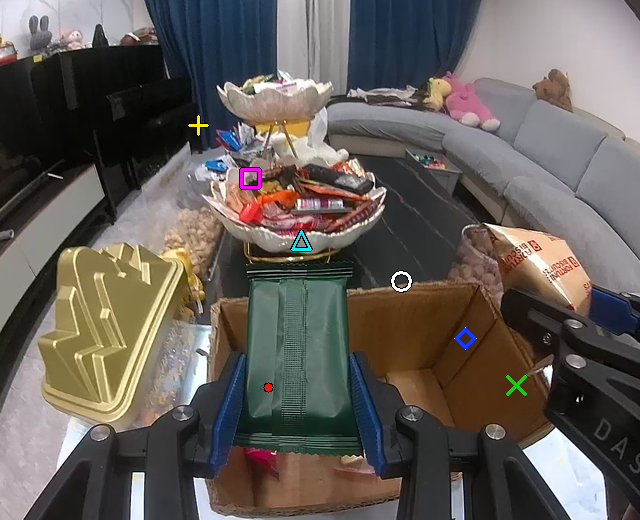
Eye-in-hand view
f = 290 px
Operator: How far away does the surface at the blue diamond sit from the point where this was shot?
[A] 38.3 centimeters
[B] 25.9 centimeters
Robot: [B]
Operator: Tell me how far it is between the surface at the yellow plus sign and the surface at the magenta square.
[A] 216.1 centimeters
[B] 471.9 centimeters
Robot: [A]
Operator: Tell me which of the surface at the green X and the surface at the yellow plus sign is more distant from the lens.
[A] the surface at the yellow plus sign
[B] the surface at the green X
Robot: [A]
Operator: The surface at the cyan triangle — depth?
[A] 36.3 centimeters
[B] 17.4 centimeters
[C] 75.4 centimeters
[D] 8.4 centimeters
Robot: [A]
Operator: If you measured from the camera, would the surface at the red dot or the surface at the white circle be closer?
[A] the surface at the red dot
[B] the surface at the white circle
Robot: [A]
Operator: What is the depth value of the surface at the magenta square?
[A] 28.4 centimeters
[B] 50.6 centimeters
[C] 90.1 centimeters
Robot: [B]
